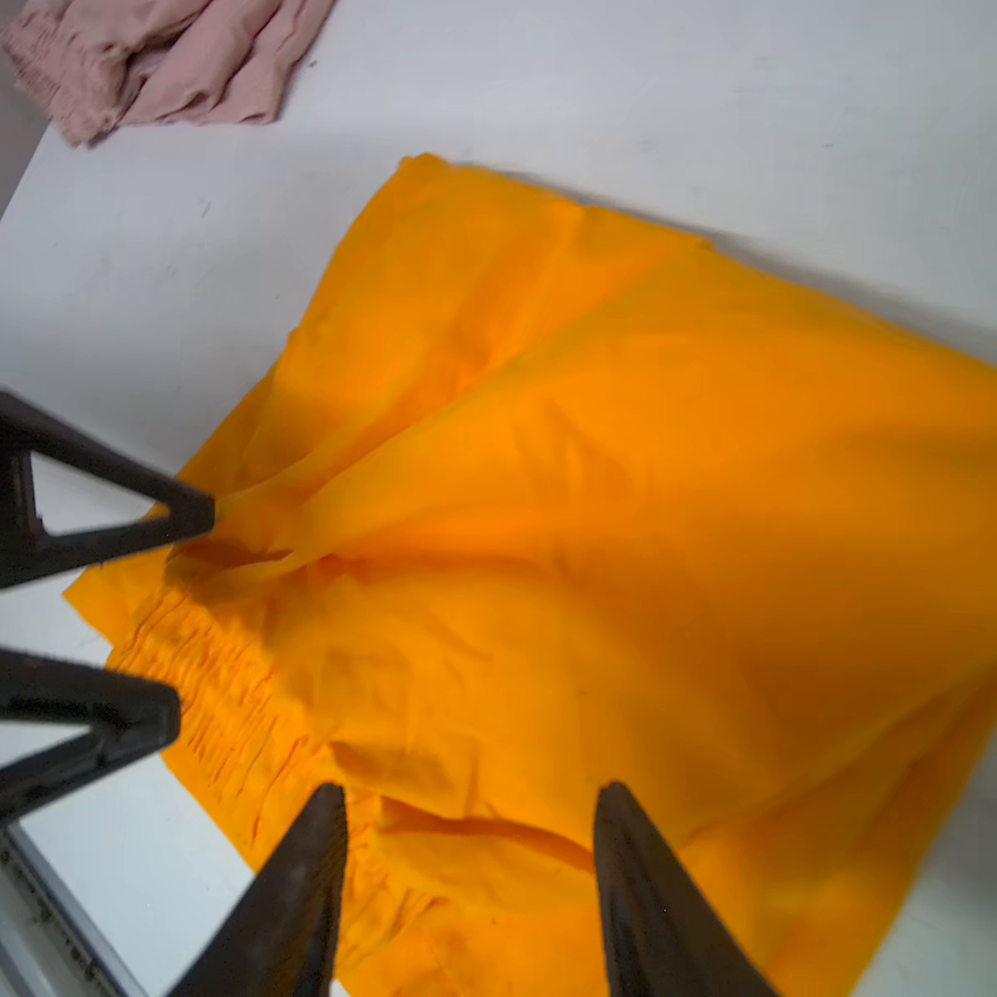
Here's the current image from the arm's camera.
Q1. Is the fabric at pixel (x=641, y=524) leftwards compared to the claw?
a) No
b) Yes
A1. a

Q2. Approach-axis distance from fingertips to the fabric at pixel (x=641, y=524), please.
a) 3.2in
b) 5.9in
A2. a

